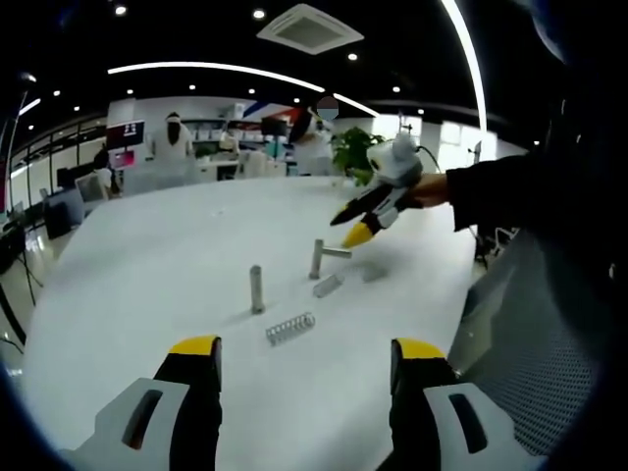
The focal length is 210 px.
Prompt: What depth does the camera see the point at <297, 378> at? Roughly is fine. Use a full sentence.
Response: The point at <297, 378> is at a depth of 0.15 m.

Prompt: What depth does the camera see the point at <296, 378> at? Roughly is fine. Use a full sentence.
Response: The point at <296, 378> is at a depth of 0.15 m.

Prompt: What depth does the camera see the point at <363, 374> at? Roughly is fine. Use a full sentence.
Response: The point at <363, 374> is at a depth of 0.16 m.

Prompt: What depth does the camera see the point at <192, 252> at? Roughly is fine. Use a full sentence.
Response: The point at <192, 252> is at a depth of 0.33 m.

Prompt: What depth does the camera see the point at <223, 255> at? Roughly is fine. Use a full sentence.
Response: The point at <223, 255> is at a depth of 0.33 m.

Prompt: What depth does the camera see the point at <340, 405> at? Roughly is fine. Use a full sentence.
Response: The point at <340, 405> is at a depth of 0.13 m.

